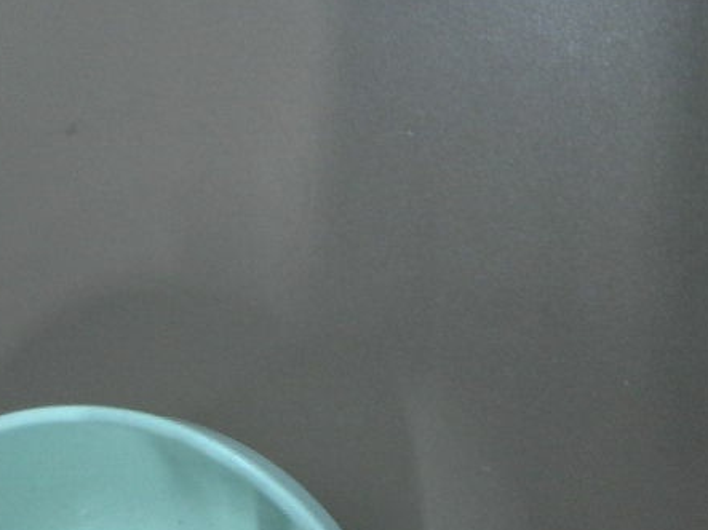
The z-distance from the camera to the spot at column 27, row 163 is 20.9 cm.
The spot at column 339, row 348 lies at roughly 19.0 cm from the camera.
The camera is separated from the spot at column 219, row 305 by 19.7 cm.
